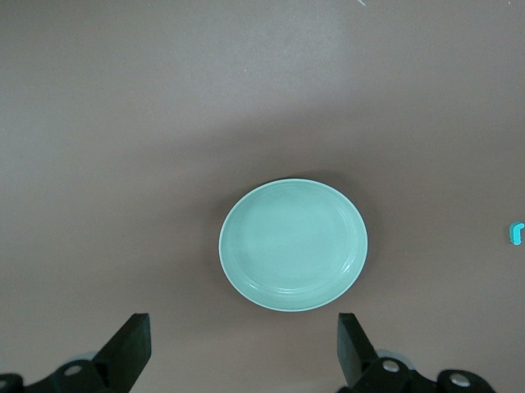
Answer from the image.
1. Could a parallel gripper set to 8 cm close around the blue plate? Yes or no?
no
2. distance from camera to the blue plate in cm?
~44.2 cm
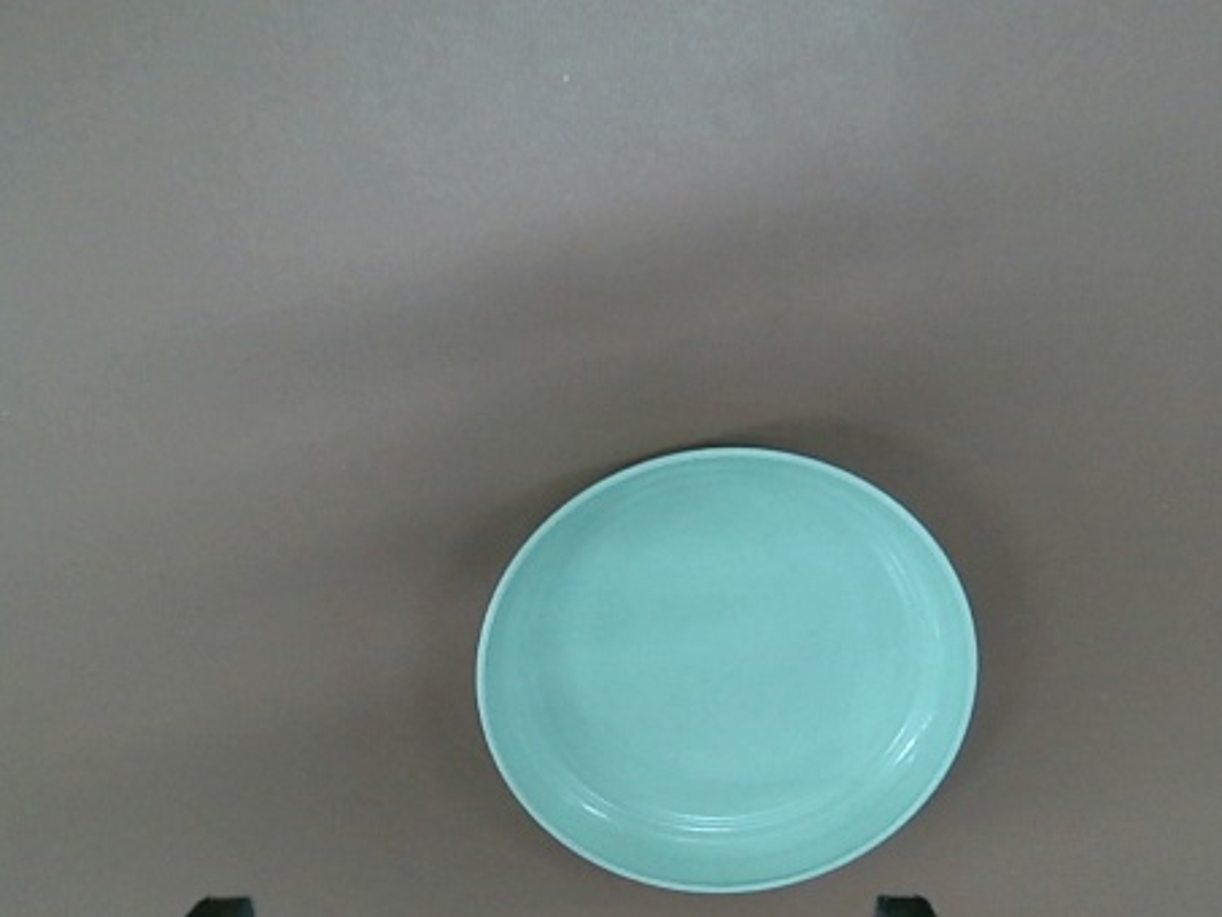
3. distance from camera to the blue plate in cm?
~43.2 cm
